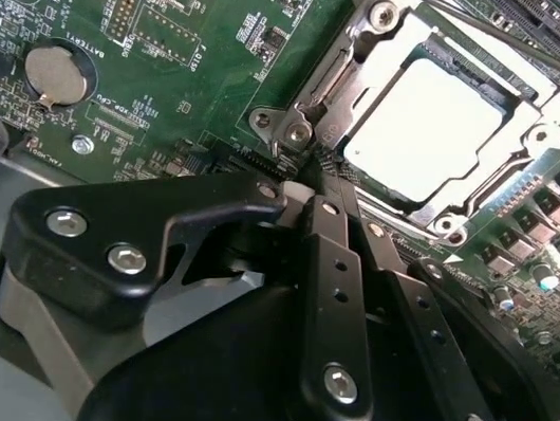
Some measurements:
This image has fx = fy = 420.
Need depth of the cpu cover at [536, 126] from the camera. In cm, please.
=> ~13.6 cm
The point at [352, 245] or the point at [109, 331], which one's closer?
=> the point at [109, 331]
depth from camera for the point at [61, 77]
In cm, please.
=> ~14.0 cm
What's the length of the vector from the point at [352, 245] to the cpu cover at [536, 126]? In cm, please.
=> ~7.8 cm
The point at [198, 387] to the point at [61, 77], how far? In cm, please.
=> ~12.1 cm
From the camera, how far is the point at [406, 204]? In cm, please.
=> ~16.1 cm
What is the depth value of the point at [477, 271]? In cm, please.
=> ~18.3 cm
